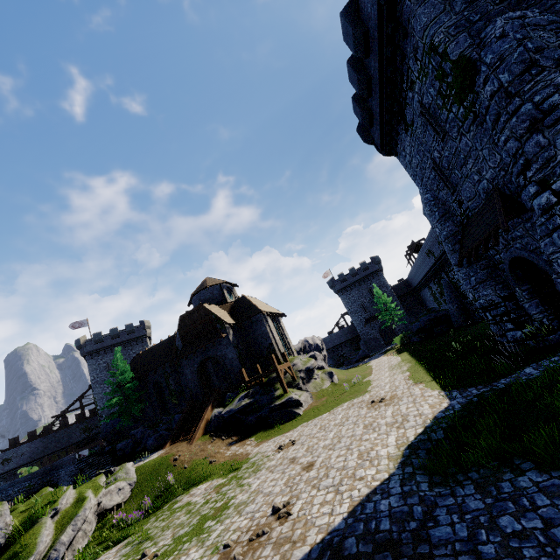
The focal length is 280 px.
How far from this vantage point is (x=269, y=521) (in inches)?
300

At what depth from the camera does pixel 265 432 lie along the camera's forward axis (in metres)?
19.5

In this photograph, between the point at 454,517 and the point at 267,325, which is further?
the point at 267,325

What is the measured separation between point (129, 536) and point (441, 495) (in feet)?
43.3

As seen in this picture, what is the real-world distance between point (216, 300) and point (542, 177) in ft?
97.5

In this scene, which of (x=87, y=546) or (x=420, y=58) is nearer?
(x=420, y=58)

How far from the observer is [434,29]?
9398 millimetres

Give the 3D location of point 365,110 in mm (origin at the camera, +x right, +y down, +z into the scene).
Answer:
(5175, -10270, 16984)

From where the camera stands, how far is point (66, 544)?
11.6 meters

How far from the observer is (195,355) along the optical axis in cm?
2862

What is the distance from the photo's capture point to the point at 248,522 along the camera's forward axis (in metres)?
8.05

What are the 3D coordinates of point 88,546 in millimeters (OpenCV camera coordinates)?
(-8354, 11642, 12234)

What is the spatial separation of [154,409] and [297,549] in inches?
1273

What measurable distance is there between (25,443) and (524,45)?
64470 mm

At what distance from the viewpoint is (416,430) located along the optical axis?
9.57 metres

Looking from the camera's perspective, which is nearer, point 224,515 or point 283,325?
point 224,515

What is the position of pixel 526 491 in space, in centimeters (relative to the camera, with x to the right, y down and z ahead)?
(461, 396, 524)

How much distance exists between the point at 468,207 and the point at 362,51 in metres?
8.85

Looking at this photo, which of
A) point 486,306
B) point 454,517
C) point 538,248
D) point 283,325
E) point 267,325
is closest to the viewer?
point 454,517

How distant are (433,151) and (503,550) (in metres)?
14.5

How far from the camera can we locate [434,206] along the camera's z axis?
53.2ft

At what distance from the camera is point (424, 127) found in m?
13.1

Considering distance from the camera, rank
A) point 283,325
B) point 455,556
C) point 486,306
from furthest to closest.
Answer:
point 283,325
point 486,306
point 455,556
